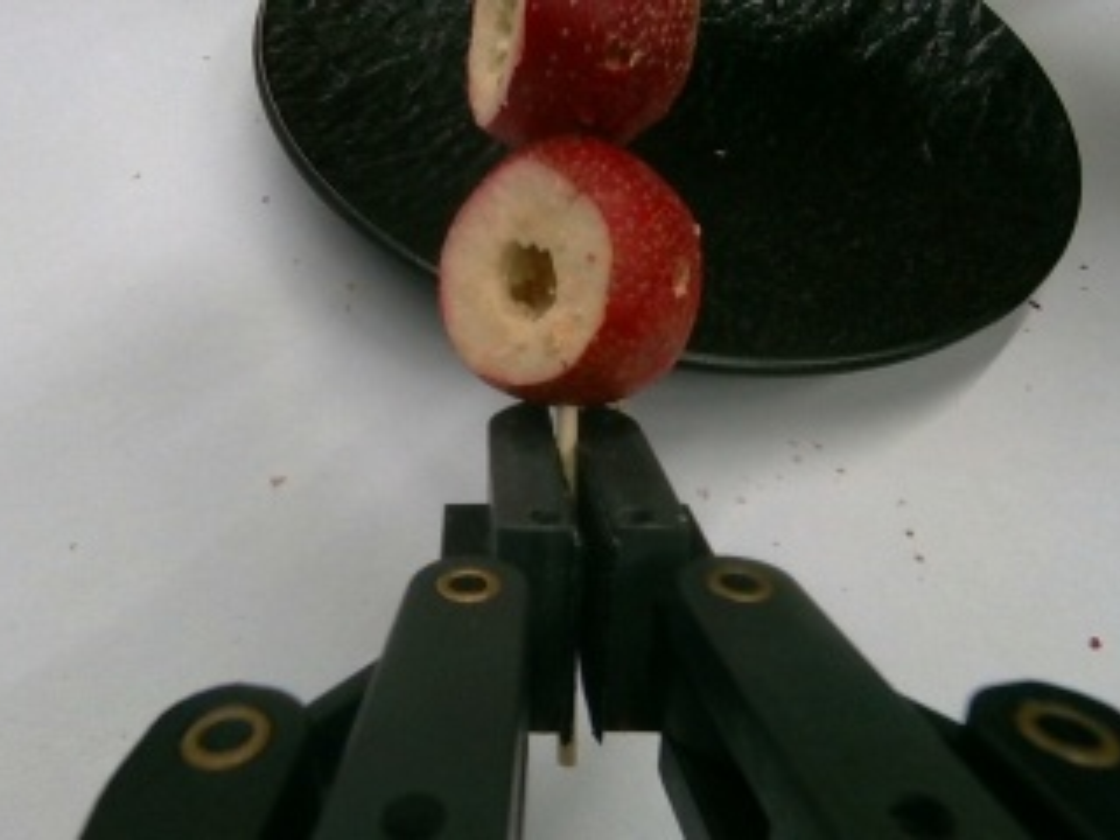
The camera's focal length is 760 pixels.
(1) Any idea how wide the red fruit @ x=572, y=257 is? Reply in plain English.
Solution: The red fruit @ x=572, y=257: about 3 centimetres.
